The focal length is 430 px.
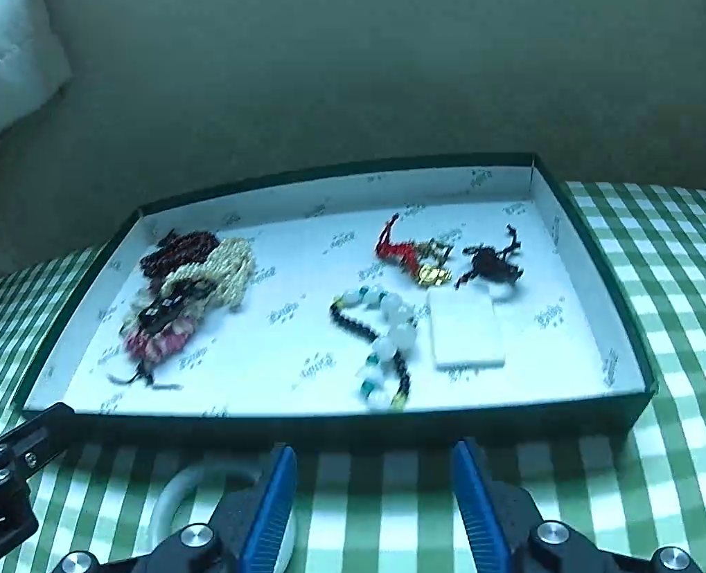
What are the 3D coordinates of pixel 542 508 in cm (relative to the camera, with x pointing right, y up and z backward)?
(7.4, -8.5, -13.8)

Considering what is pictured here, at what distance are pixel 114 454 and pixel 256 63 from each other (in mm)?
404

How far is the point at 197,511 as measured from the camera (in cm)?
16.1

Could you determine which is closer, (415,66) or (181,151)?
(415,66)

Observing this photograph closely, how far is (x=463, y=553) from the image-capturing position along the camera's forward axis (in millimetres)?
132

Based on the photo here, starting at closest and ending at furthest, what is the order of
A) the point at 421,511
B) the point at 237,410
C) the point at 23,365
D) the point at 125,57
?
the point at 421,511 → the point at 237,410 → the point at 23,365 → the point at 125,57

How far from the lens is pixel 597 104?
40.6cm

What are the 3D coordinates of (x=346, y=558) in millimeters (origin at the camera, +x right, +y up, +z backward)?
(-4, -102, -138)

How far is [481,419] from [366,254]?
15.2cm

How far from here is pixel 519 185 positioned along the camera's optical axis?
0.30 m

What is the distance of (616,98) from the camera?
395mm

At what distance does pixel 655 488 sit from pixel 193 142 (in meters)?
0.55

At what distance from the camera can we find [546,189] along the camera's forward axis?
0.885 feet

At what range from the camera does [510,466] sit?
15.6 cm

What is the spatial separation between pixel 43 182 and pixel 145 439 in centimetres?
55.2

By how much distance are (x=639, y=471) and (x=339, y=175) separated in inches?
10.71

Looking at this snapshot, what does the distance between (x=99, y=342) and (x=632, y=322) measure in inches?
12.66

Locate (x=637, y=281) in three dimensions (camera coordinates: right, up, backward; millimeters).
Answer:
(176, 9, -224)

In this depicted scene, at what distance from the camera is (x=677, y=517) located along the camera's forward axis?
0.384ft

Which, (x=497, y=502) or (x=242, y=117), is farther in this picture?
(x=242, y=117)

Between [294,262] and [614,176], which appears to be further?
[614,176]

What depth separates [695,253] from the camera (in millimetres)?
236

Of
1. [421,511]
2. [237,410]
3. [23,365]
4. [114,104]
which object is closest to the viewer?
[421,511]
